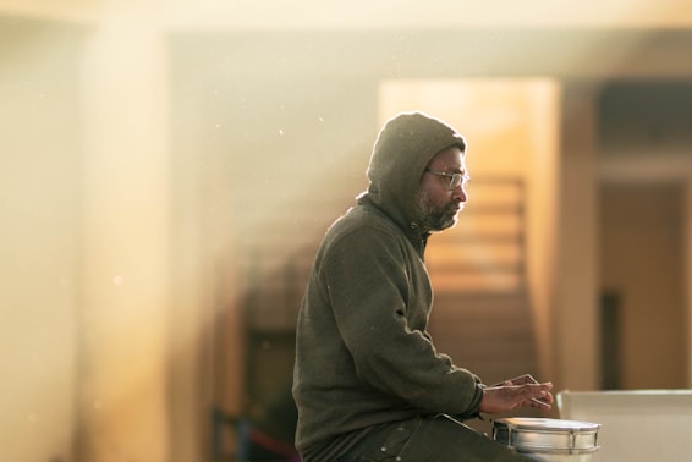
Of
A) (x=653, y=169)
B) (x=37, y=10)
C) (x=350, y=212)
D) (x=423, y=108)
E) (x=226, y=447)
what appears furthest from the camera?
(x=653, y=169)

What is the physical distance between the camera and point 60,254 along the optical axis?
11.9 meters

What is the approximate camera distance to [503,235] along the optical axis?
17.6m

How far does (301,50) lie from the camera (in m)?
11.6

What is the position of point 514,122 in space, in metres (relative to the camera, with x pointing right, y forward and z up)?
(2.21, 17.77, 1.42)

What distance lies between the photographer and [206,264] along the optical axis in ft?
43.7

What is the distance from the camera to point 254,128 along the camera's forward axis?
14.5 metres

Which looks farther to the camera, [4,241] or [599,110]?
[599,110]

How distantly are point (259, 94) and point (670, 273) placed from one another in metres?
13.6

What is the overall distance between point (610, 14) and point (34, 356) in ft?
18.6

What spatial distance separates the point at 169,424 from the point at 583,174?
16.7 ft

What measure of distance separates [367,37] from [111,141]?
2.24 meters

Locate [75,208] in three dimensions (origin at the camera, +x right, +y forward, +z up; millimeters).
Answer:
(-2296, 11624, 192)

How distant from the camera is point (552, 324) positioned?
48.1 ft

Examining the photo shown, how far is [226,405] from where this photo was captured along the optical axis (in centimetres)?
1448

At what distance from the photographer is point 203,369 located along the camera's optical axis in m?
13.4

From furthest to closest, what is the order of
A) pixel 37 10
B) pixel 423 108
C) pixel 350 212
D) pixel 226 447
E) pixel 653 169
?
pixel 653 169
pixel 423 108
pixel 226 447
pixel 37 10
pixel 350 212

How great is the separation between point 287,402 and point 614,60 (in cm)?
492

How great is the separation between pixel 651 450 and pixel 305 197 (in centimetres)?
1007

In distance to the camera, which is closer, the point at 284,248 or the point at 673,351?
the point at 284,248

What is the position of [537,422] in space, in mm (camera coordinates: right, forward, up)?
(611, 4307, -612)

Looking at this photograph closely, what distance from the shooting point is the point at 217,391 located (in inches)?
556

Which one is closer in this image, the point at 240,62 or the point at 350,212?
the point at 350,212
